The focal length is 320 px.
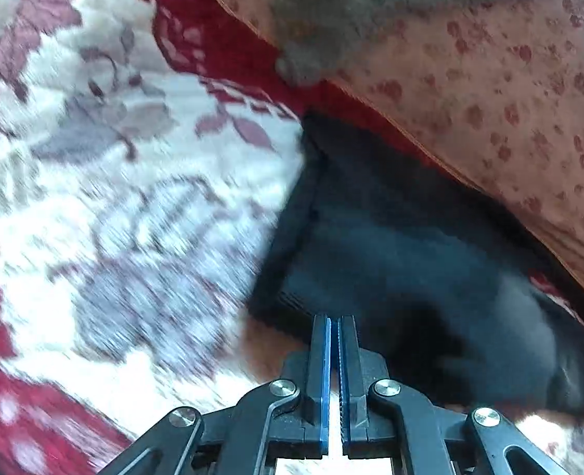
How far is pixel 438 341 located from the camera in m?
0.164

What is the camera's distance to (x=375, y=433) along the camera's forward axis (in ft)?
0.202

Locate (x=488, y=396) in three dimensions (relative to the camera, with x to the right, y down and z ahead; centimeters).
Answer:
(12.0, 10.0, 15.3)

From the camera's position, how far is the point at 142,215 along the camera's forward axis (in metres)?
0.186

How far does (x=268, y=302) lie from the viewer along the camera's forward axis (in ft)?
0.530

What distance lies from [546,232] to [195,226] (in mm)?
475

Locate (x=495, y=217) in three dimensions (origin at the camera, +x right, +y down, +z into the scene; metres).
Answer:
(0.245, -0.027, 0.330)

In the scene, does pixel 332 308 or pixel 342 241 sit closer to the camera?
pixel 332 308

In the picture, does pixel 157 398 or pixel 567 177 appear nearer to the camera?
pixel 157 398

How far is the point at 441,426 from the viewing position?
60 mm

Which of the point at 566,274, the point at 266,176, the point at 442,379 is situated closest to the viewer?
the point at 442,379

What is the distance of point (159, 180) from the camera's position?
20.7 cm

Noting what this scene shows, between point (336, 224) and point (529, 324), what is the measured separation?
0.600 ft

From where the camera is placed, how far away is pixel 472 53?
334 millimetres

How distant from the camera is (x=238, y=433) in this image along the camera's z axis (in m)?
0.060

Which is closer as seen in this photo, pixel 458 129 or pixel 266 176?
pixel 266 176

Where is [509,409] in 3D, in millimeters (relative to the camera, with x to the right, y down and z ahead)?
(152, 123, 164)

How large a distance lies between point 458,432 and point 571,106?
1.735ft

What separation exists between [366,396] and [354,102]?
1.250 ft

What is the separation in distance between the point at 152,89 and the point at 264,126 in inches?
5.35

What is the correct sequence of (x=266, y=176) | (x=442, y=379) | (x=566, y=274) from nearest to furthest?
(x=442, y=379) < (x=266, y=176) < (x=566, y=274)

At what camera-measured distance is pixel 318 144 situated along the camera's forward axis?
26.0cm

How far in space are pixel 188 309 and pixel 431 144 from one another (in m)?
0.368
